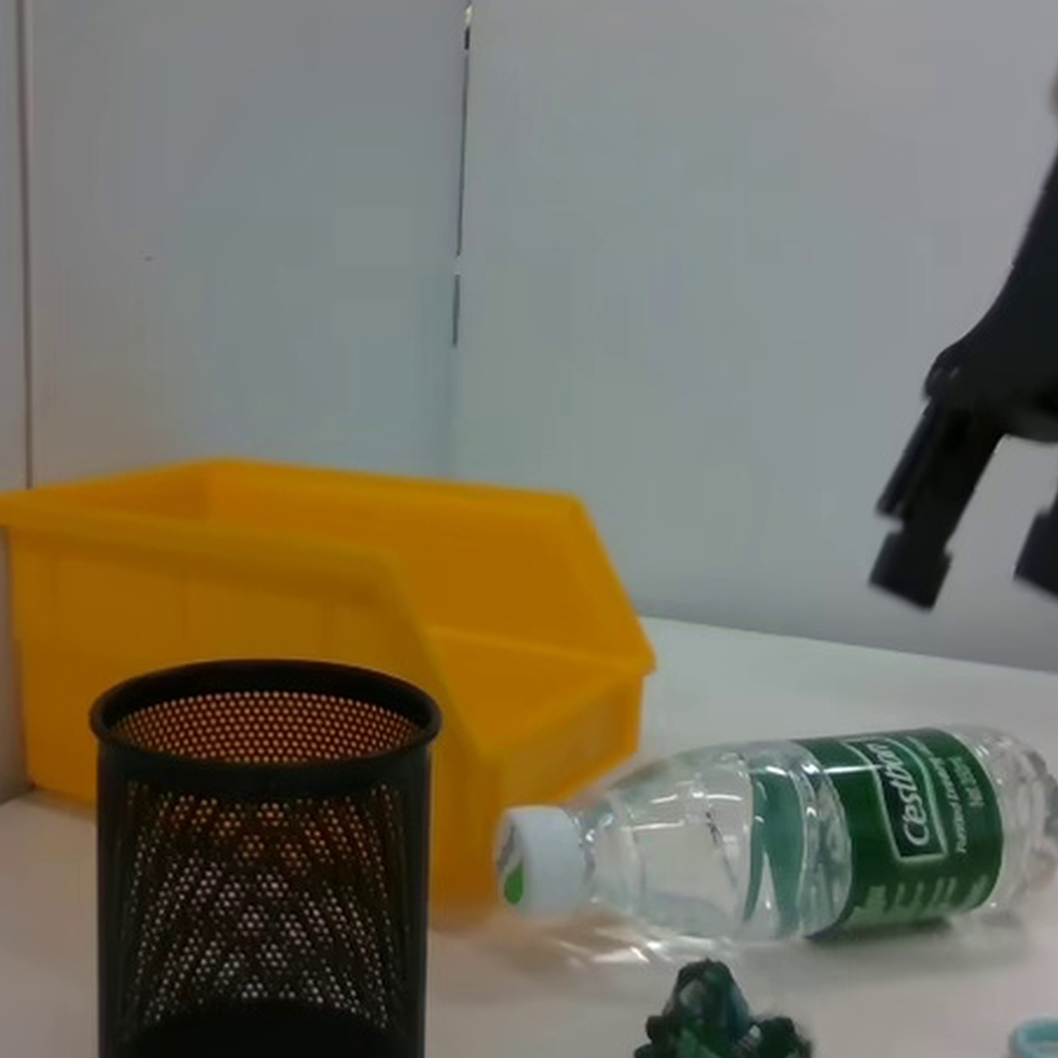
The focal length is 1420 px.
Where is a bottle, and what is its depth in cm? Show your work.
Pixel: (754, 843)
Edge pixels: (771, 741), (789, 937)
Size in the image = sqrt((789 - 771)^2 + (937 - 741)^2) = 197 px
Real size: about 5.9 cm
Distance = focal length * real size / size in the image = 1420 * 5.9 / 197 = 42.5 cm
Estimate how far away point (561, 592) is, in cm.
56.0
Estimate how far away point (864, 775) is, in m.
0.44
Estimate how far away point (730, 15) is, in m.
0.81
